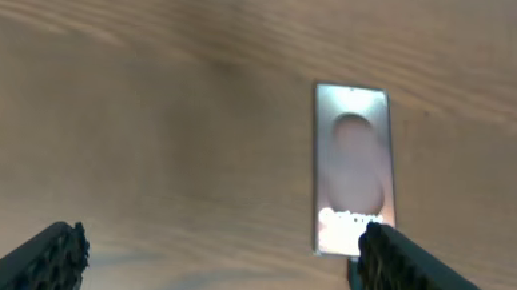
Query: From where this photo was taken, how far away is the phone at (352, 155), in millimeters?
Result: Roughly 416 mm.
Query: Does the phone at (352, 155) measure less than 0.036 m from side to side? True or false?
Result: False.
